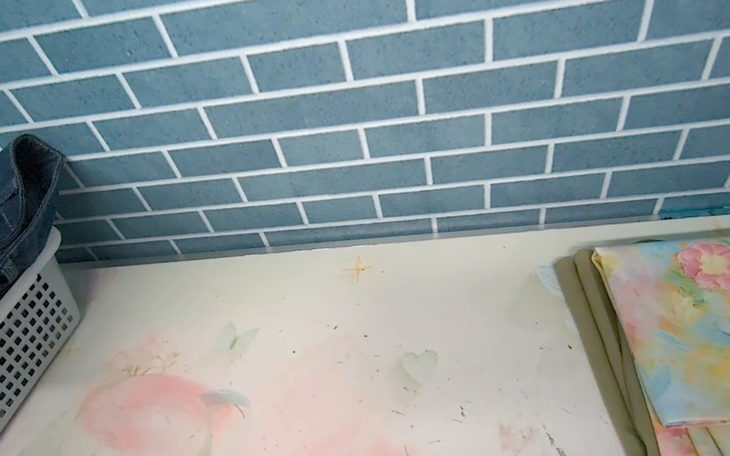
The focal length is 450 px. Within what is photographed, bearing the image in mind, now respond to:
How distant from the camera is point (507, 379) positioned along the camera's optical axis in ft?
1.283

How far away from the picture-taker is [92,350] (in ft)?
1.672

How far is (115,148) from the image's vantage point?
20.33 inches

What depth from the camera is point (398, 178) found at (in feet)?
1.677

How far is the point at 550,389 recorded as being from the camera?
1.240 ft

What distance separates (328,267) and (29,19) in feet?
1.130

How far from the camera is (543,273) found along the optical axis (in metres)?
0.461

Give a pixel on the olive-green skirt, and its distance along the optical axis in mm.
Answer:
[586, 320], 409 mm

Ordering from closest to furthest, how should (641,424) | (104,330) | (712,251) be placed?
(641,424), (712,251), (104,330)

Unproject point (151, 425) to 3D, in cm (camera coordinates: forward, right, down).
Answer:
(43.1, -20.2, 17.8)

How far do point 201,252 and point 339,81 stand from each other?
1.014ft

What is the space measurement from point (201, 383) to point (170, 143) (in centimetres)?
23.9

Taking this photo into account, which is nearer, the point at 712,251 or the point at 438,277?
the point at 712,251

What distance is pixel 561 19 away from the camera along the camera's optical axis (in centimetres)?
38.4

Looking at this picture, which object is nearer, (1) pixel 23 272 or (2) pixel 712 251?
(2) pixel 712 251

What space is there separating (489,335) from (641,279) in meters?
0.139

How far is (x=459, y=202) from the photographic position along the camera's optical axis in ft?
1.723

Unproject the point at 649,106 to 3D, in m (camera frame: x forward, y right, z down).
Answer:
(0.427, 0.271, -0.106)
